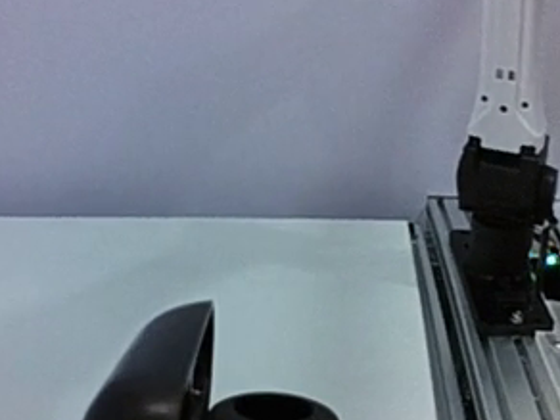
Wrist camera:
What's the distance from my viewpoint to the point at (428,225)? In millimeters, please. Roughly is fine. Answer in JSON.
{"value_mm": 757}
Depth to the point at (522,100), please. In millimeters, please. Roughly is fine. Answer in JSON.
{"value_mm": 498}
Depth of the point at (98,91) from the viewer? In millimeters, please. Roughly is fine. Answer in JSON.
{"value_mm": 805}
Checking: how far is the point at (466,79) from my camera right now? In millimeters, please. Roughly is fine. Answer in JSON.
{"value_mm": 749}
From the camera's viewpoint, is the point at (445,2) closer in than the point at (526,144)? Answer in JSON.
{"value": false}
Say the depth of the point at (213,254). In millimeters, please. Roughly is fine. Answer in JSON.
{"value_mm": 703}
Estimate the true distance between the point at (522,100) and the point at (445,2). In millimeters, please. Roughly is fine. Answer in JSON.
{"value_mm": 267}
